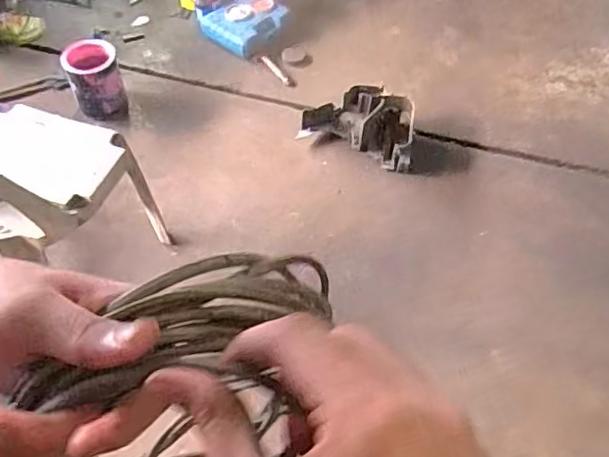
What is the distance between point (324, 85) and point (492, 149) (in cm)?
60.5

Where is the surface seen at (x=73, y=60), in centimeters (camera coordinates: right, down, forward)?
(-75.8, -55.1, 198.3)

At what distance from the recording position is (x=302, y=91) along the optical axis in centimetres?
207.4

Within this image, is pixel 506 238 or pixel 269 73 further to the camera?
pixel 269 73

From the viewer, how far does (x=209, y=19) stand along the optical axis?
2282 millimetres

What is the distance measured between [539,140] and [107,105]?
1.47 m

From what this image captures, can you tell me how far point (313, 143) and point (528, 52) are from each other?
0.97 metres

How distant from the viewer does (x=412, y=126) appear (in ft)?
6.42

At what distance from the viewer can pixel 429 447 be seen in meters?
0.17

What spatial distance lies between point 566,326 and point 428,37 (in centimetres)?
120.6

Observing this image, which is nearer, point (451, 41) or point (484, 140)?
point (484, 140)

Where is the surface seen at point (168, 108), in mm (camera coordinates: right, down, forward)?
(-473, -417, 2095)

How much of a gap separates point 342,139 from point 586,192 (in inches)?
31.43

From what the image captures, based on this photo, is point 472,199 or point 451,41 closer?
point 472,199

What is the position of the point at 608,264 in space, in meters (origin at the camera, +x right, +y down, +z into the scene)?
(0.883, 0.104, 1.733)

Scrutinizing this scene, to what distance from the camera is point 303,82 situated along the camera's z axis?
210.7 centimetres

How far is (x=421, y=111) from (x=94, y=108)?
1124 mm

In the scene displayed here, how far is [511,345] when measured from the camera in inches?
60.79

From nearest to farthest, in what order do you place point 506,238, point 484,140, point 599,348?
point 599,348, point 506,238, point 484,140

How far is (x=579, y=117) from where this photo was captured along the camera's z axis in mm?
2103

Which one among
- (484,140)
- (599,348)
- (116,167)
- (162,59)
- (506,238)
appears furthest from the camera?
(162,59)

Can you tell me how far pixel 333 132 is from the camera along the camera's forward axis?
1956 mm

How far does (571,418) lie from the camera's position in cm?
141.5
